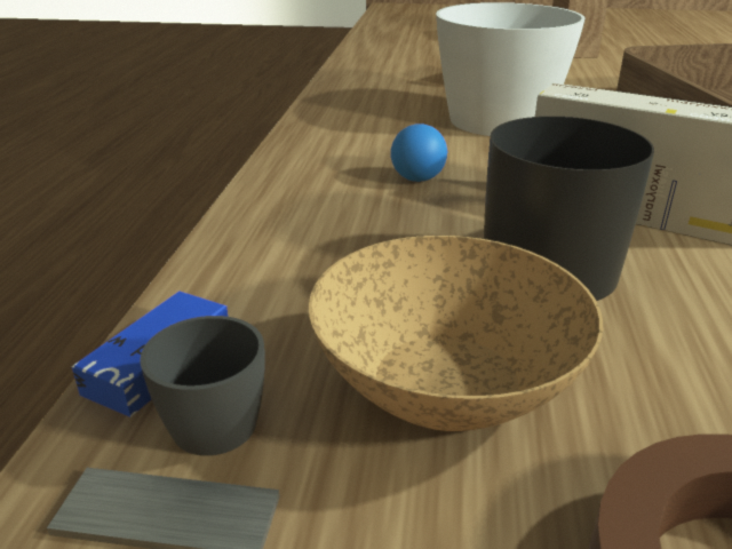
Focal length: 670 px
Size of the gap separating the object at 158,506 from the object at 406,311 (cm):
4.8
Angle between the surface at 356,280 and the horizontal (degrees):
64
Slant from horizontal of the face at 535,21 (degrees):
82
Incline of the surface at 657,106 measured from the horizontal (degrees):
2
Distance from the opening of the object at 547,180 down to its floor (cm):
7.7
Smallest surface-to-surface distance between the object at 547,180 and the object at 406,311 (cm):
2.3
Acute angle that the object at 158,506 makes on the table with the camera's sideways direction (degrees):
8
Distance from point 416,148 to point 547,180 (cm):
16.9
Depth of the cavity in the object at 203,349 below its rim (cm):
3.4
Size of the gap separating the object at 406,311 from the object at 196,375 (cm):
2.0
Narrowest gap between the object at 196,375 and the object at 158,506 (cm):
1.4
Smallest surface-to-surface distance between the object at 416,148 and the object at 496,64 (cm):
9.2
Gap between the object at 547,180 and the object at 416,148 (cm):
9.1
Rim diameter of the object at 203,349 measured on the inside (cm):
4.4
